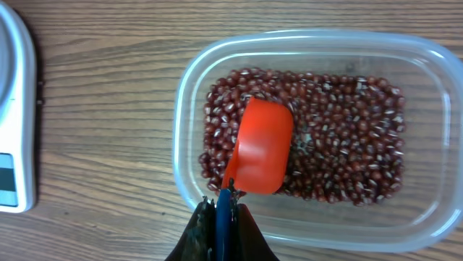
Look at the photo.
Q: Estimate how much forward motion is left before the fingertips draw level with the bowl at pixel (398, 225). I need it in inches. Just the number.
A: 2.6
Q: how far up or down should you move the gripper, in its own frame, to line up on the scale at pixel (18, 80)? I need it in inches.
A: up: 0.8
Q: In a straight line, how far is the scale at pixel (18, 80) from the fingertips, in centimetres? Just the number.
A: 25.4
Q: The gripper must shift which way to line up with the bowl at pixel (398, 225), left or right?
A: right
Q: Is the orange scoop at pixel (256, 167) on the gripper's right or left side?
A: right
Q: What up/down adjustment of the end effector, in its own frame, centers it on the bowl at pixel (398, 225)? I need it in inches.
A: down: 3.0
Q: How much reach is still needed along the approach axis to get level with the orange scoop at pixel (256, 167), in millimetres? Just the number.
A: 47
